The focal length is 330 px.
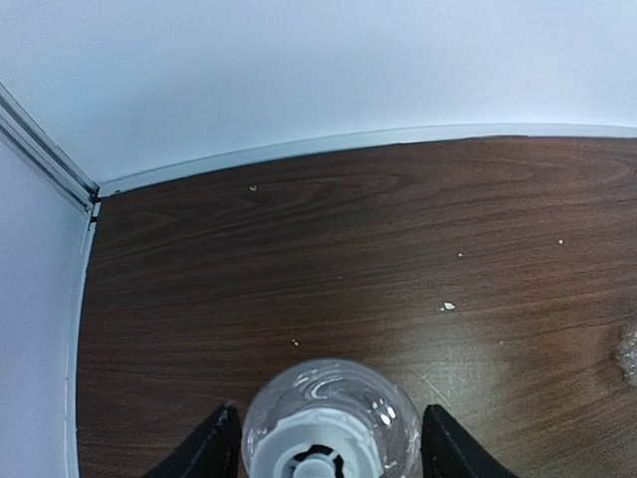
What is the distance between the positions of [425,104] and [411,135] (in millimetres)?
38

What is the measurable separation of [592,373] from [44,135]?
0.605 meters

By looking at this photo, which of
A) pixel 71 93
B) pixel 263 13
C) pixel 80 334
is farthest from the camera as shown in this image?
pixel 80 334

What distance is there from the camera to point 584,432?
19.7 centimetres

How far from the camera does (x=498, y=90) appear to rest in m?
0.300

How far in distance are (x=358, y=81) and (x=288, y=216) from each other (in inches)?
5.73

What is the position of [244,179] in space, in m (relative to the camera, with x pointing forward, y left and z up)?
(0.329, 0.084, 0.070)

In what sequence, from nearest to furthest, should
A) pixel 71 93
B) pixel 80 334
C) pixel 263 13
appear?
pixel 263 13 → pixel 71 93 → pixel 80 334

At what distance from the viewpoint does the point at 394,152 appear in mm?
327

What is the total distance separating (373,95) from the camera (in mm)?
306

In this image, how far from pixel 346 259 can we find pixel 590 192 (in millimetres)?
285

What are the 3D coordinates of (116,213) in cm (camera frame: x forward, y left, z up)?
(33.0, 24.0, 4.1)

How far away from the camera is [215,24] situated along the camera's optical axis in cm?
21.9

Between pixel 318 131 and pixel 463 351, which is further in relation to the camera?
pixel 318 131

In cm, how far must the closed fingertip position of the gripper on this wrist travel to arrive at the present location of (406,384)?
16.3

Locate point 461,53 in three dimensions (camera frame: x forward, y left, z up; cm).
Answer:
(26.1, -12.6, 18.4)

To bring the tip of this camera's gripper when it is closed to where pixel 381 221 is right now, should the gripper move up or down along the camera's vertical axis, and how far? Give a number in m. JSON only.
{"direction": "up", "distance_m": 0.078}

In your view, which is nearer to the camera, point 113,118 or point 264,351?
point 264,351

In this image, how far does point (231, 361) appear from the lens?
255mm

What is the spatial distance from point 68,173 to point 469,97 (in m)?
0.476

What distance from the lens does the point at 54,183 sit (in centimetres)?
31.0

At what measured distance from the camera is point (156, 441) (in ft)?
0.752

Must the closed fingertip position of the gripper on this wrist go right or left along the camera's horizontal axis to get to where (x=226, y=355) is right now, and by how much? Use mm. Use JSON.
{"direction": "left", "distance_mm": 84}

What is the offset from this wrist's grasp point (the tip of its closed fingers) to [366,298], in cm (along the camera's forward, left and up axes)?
(17.5, -3.1, 1.3)

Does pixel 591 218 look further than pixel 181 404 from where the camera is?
Yes

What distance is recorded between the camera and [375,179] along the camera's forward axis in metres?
0.315

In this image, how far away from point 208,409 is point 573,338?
0.318 m
